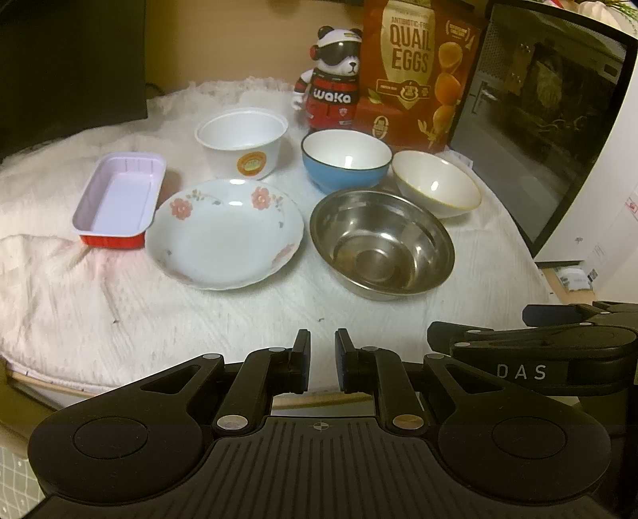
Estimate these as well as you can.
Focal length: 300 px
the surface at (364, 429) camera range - 0.057 m
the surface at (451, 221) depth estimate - 0.455 m
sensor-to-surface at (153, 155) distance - 0.389 m
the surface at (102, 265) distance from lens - 0.304 m
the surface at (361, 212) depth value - 0.390 m
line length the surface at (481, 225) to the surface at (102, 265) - 0.585 m
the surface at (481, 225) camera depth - 0.460 m
